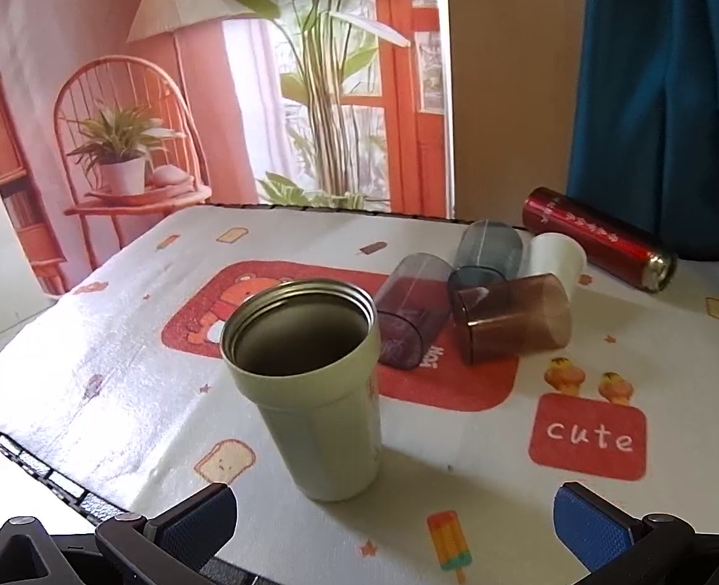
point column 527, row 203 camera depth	57.8cm
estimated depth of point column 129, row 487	33.7cm
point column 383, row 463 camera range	33.9cm
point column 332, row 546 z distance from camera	28.6cm
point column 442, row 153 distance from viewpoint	78.5cm
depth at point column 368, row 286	52.9cm
